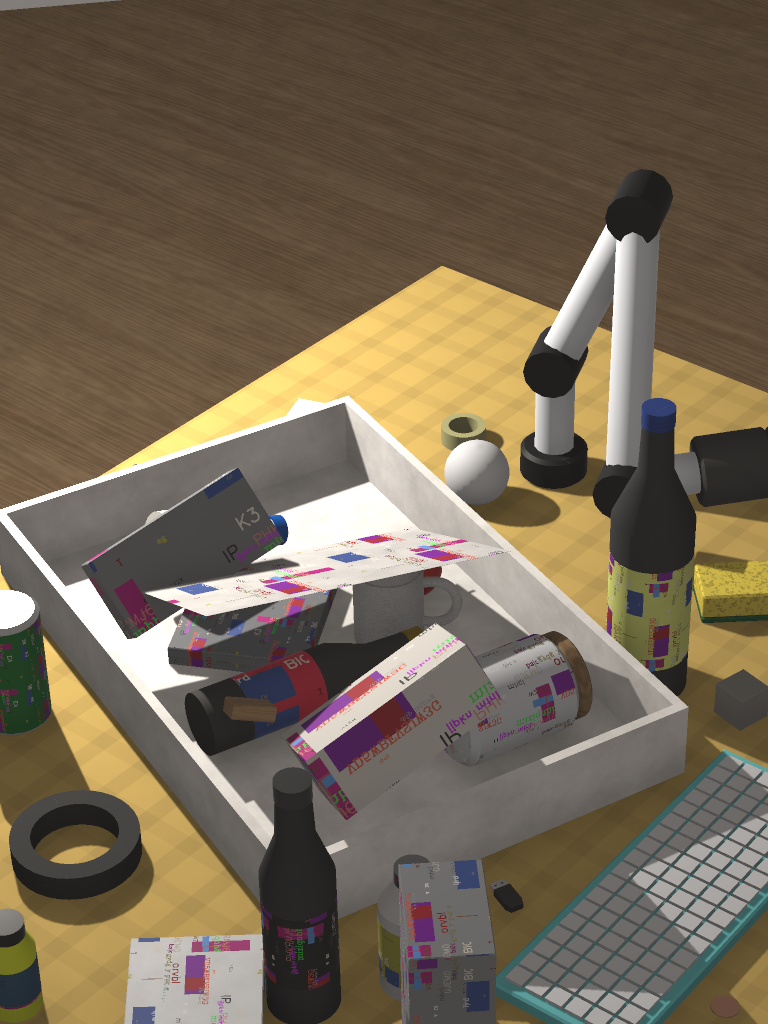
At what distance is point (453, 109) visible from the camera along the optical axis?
4977mm

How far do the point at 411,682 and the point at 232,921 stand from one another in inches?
9.79

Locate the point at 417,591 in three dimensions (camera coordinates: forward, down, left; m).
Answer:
(2.344, 0.074, -0.031)

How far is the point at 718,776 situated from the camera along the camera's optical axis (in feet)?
7.215

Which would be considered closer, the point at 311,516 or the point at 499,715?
the point at 499,715

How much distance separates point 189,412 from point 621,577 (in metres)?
1.927

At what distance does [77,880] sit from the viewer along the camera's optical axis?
82.70 inches

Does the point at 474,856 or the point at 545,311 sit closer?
the point at 474,856

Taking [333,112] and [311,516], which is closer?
[311,516]

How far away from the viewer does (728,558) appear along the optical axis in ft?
8.179

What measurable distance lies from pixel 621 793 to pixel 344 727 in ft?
0.903

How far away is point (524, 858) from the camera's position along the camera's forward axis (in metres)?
2.143

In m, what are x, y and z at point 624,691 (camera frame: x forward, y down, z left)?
(2.262, 0.162, -0.217)

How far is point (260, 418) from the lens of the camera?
2721 mm

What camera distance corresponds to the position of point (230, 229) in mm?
4588

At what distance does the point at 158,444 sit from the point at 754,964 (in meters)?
0.952

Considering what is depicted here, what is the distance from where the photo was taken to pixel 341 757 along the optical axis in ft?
6.814
